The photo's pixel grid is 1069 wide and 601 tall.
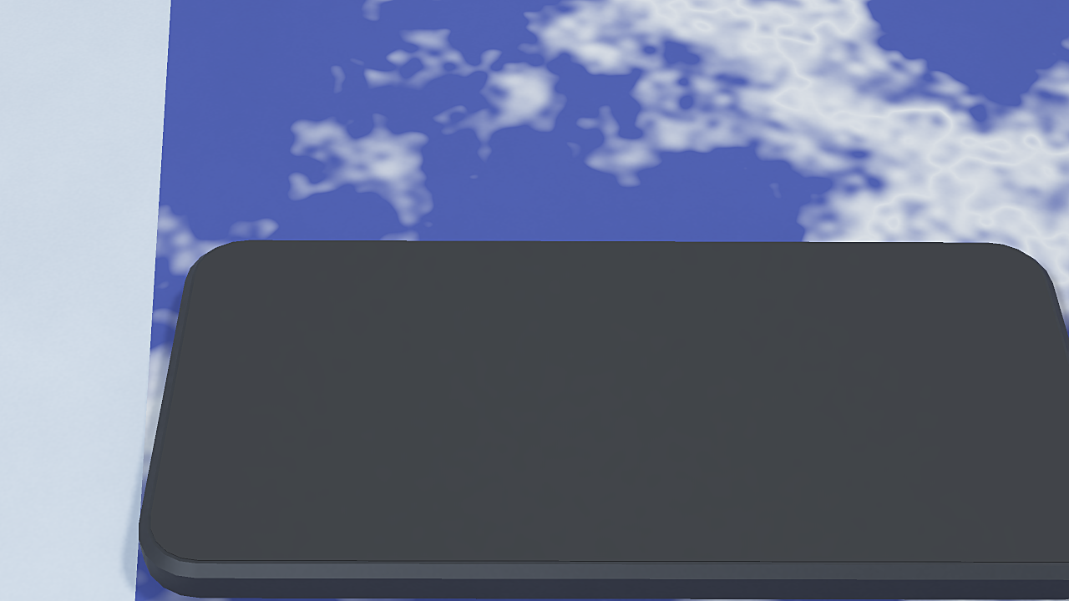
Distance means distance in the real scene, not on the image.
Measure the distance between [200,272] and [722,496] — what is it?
97 mm

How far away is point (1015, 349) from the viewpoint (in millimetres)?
290

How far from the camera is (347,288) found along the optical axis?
0.299m

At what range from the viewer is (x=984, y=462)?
0.274 metres

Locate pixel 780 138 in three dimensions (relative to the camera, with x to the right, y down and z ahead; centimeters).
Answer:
(4.7, -3.1, 34.0)

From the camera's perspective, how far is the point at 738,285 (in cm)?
30.0

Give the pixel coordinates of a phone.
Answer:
[613, 422]

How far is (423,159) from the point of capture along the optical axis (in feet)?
1.097

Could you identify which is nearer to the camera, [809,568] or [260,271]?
[809,568]

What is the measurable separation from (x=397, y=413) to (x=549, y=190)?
0.066 metres

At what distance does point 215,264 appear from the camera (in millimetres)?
303

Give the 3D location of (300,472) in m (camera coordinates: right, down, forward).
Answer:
(-0.036, 0.026, 0.271)

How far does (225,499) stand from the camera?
10.54 inches

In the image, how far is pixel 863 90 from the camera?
350mm

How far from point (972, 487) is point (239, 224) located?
13.6 centimetres

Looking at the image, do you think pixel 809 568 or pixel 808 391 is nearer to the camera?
pixel 809 568

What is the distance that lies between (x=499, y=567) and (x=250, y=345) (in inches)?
2.35

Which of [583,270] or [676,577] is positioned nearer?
[676,577]
